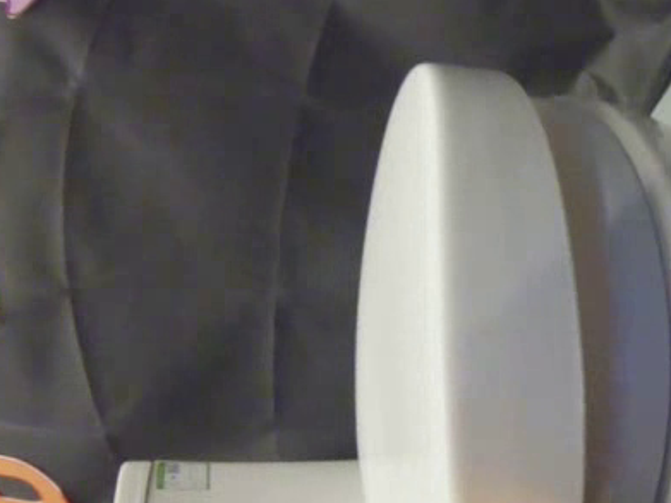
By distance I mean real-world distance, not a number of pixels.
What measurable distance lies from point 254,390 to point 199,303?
0.244 metres

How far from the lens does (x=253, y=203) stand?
3.172 feet

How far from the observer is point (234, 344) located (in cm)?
107.2

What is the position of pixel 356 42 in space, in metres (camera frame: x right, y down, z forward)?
(-0.004, -0.383, 0.857)

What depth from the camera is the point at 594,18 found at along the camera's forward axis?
0.790 metres

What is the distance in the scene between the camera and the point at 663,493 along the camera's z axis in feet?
0.381

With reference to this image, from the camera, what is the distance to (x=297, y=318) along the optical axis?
3.512ft

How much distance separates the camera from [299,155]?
3.083 ft

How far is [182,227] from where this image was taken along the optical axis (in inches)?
38.03

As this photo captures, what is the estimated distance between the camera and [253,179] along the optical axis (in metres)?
0.950

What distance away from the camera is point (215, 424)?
44.79 inches

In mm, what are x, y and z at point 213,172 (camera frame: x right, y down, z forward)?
(-225, -152, 935)

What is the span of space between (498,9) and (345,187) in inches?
16.65

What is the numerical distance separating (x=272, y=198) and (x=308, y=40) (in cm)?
30.3

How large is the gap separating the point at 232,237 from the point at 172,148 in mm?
215

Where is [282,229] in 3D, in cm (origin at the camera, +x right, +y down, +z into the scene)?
(-9.9, -4.5, 99.3)
